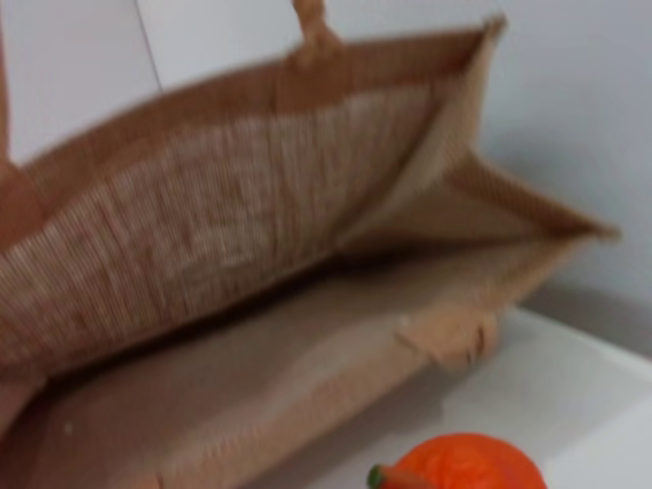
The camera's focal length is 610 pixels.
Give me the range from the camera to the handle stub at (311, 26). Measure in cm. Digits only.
30.8

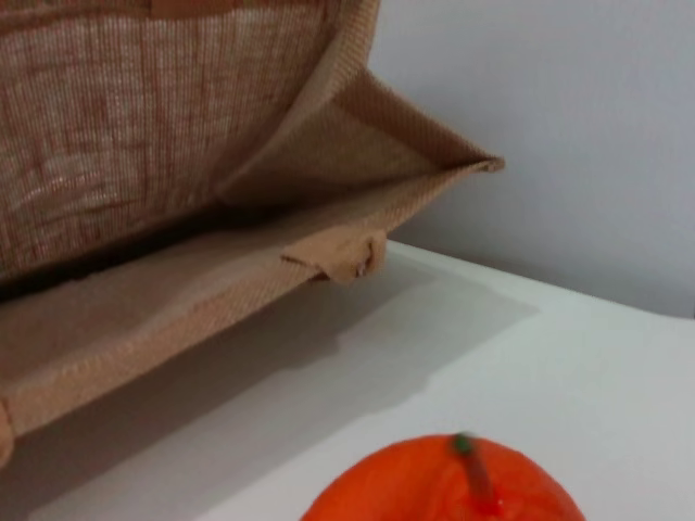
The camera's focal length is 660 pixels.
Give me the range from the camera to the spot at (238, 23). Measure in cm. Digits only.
35.2

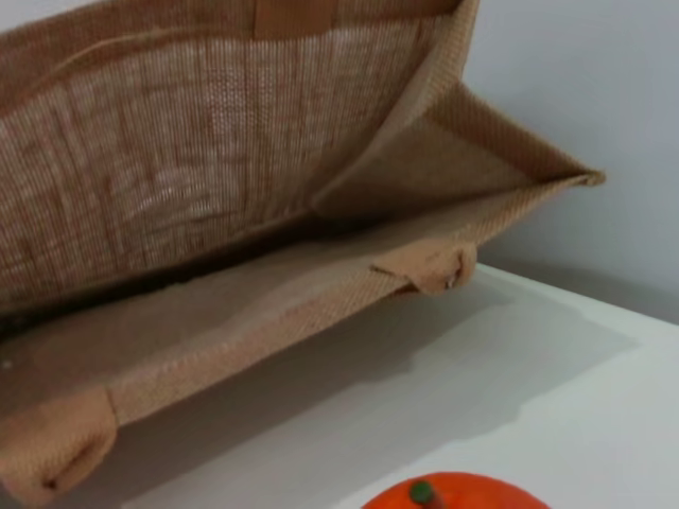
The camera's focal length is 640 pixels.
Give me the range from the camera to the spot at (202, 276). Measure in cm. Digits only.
45.0

